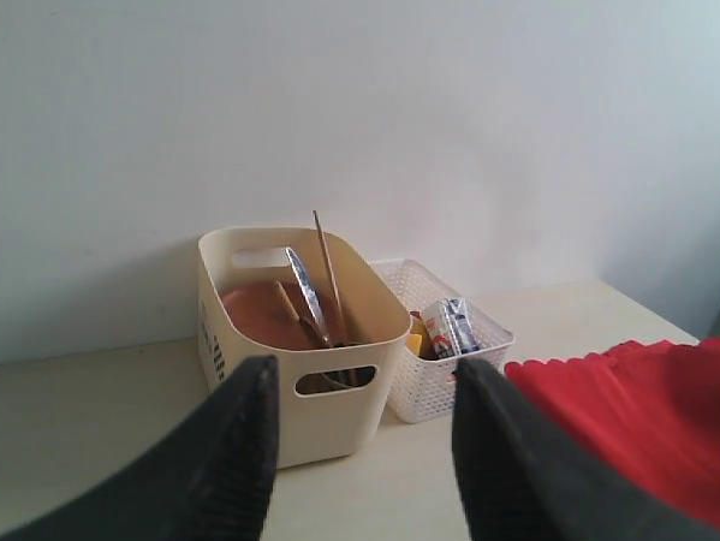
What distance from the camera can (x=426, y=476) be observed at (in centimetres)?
59.9

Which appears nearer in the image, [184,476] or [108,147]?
[184,476]

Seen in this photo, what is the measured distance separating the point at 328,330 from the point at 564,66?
0.478 m

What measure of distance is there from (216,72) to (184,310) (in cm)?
28.4

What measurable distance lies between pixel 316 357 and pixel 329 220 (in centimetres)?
27.4

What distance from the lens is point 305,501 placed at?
547 millimetres

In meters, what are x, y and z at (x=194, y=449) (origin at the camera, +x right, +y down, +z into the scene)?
(-0.023, 0.024, 0.083)

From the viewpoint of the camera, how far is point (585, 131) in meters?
0.864

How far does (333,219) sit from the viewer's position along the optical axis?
2.450ft

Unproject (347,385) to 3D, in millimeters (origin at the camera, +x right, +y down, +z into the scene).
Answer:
(-11, 107, 560)

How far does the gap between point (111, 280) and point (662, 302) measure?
1082 millimetres

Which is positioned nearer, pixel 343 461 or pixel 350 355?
pixel 350 355

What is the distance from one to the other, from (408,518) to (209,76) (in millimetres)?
459

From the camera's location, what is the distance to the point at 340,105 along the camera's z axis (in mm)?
664

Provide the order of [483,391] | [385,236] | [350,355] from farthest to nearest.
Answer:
[385,236] → [350,355] → [483,391]

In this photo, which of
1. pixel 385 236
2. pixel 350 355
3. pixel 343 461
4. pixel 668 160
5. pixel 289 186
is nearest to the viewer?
pixel 350 355

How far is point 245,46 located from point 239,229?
0.677 ft

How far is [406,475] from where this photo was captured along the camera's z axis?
596 millimetres

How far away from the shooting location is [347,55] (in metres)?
0.636

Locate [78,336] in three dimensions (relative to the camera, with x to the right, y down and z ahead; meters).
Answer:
(-0.308, 0.071, 0.661)

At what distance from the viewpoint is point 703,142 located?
100.2 cm

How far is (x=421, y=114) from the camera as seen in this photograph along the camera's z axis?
72.0 centimetres

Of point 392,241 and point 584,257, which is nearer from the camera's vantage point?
point 392,241
